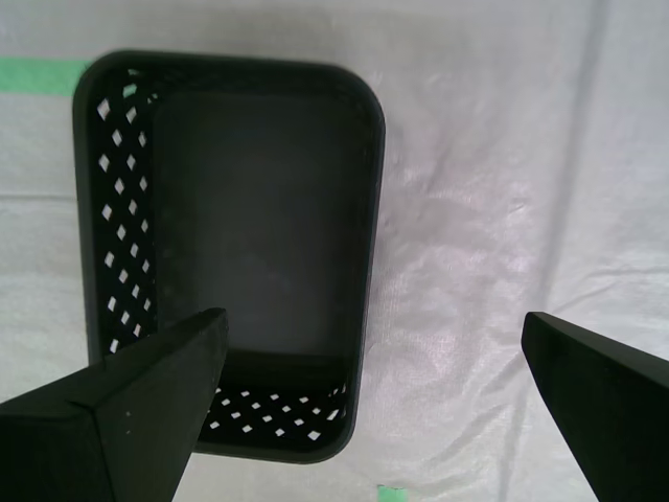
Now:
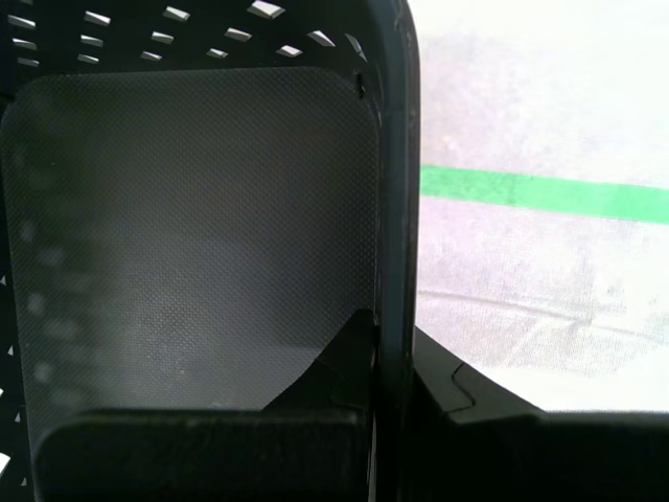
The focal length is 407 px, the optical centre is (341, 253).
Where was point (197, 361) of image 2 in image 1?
out of view
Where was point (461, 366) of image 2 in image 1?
on the gripper
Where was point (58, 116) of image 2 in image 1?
out of view
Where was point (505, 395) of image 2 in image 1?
on the gripper
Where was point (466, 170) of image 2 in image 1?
[23, 60]
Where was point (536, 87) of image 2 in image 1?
out of view
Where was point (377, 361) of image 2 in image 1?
on the gripper
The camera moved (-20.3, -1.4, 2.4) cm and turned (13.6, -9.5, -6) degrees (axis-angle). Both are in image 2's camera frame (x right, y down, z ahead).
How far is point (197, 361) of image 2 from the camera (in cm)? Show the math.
Match in image 1: out of view, so can't triangulate
Depth ≈ 18.4 cm
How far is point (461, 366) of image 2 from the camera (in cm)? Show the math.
Match in image 1: it moves with the camera, so can't triangulate
Depth ≈ 7.3 cm
